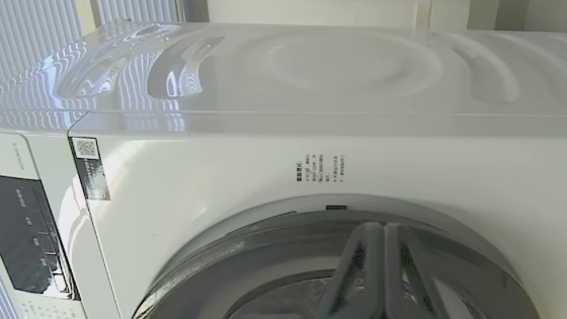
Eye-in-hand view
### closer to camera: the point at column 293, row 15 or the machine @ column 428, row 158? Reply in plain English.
Of the point at column 293, row 15 and the machine @ column 428, row 158, the shallower in depth is the machine @ column 428, row 158.

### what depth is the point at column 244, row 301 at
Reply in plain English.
The estimated depth of the point at column 244, row 301 from the camera is 20.4 inches.

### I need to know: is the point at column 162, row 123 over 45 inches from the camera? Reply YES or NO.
NO

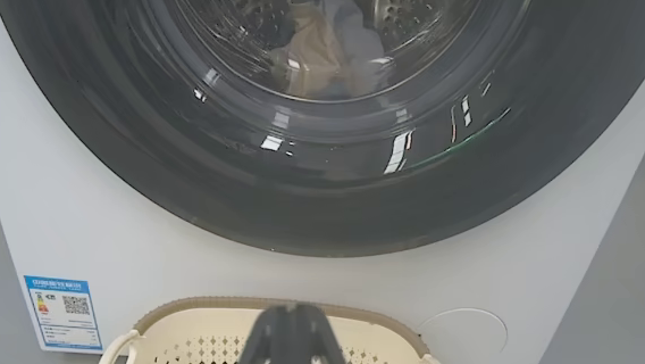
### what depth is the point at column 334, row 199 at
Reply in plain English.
The estimated depth of the point at column 334, row 199 from the camera is 17.8 inches.

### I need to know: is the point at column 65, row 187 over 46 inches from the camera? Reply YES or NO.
NO

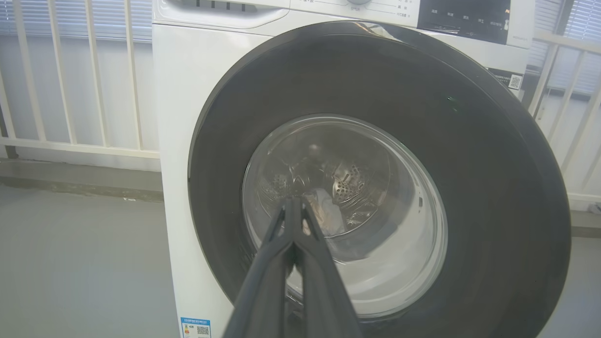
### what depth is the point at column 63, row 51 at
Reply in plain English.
The estimated depth of the point at column 63, row 51 from the camera is 33.2 inches.

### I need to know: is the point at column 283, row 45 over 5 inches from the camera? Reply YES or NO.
YES

